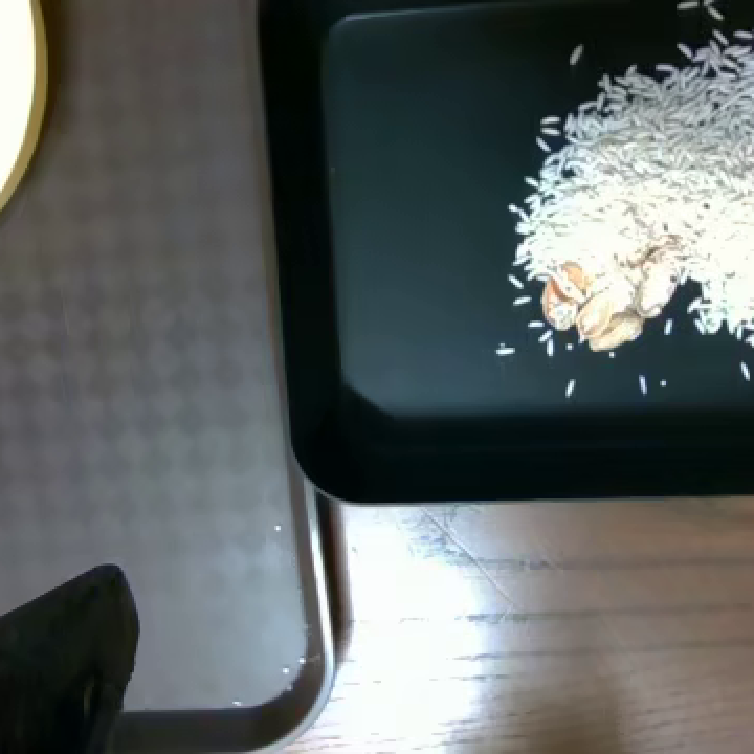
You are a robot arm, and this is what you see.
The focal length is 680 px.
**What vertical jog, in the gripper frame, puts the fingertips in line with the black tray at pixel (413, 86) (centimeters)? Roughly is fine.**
6 centimeters up

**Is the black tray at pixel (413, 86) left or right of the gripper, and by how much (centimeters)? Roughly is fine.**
2 centimeters left

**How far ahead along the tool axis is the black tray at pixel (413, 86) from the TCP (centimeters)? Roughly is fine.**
20 centimeters

